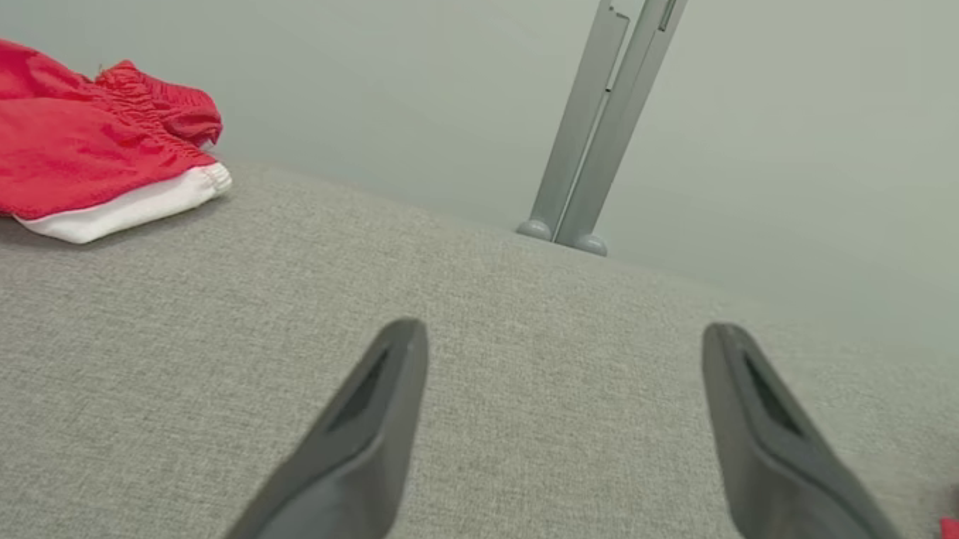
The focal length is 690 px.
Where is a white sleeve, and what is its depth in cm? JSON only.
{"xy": [181, 193], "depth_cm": 32.2}
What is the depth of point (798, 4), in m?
0.641
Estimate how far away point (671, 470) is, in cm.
27.8
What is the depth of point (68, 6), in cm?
63.6
